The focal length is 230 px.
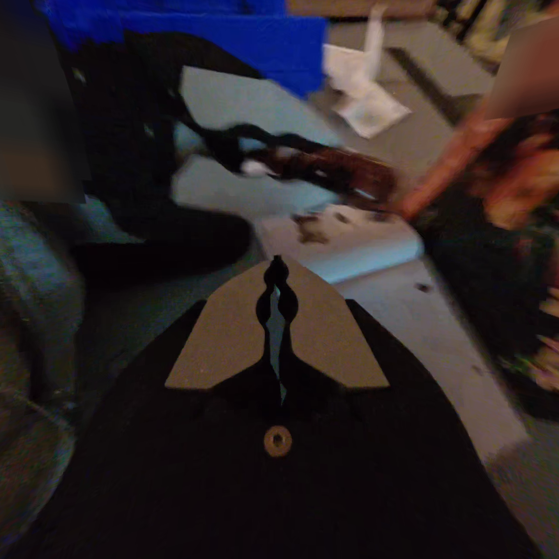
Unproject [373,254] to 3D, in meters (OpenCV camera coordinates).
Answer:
(0.107, -0.028, 0.267)

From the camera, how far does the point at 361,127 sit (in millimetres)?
364

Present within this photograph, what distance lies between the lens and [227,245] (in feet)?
0.807

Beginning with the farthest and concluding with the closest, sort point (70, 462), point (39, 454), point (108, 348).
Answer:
1. point (108, 348)
2. point (39, 454)
3. point (70, 462)

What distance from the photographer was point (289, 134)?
0.138 m

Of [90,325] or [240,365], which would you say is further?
[90,325]

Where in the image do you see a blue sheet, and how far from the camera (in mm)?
(211,30), 251 mm

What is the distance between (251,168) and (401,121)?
0.373m

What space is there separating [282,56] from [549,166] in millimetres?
295

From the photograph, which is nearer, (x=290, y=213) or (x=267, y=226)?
(x=290, y=213)

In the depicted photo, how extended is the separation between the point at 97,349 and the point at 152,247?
102 millimetres

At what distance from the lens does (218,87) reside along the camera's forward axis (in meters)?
0.126

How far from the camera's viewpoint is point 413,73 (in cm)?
45.3

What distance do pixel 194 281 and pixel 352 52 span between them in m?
0.491

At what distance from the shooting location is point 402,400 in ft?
0.199

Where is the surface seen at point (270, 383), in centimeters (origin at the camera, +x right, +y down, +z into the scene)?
(-0.8, 9.3, 21.1)

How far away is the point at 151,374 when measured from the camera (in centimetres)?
6.7

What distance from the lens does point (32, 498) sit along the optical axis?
0.144 metres
